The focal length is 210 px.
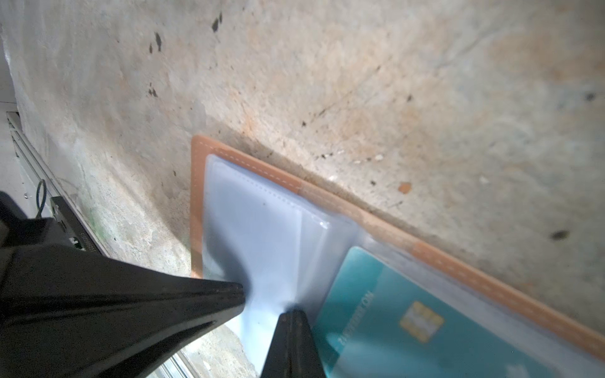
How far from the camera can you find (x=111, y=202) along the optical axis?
0.205m

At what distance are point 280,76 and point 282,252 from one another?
66mm

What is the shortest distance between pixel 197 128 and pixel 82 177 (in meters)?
0.218

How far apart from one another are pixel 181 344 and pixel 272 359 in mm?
60

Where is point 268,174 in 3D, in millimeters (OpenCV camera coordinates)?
(-11, -12, 94)

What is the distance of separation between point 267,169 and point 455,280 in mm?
76

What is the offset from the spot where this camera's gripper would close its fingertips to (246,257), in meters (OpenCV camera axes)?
(-0.021, -0.026, 0.010)

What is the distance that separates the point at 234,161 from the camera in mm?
105

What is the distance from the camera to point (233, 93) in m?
0.097

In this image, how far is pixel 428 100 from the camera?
0.060 m

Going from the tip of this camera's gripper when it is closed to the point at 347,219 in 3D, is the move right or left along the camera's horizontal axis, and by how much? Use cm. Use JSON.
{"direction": "right", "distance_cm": 2.1}

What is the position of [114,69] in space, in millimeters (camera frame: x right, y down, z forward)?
(-124, -88, 148)

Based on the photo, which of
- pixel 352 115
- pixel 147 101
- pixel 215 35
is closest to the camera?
pixel 352 115

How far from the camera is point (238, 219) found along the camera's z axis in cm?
10.1

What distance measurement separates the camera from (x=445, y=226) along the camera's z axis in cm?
6.4

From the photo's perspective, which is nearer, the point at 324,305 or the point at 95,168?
the point at 324,305

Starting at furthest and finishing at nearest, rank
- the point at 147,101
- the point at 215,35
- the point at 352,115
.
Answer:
the point at 147,101 → the point at 215,35 → the point at 352,115

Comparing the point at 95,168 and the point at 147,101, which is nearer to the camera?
the point at 147,101

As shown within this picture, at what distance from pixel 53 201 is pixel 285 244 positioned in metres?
0.373

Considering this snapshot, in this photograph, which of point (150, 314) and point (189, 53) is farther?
point (189, 53)

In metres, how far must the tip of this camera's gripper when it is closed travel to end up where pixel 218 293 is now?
0.036

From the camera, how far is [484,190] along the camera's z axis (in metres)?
0.058

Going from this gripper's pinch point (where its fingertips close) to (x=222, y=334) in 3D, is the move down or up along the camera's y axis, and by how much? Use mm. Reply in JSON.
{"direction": "down", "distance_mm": 34}

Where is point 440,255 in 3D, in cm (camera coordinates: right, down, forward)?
(4.6, 1.5, 6.6)

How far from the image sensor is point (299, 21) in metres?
0.074

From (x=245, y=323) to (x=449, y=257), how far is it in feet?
0.329

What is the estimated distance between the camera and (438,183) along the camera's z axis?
0.063m
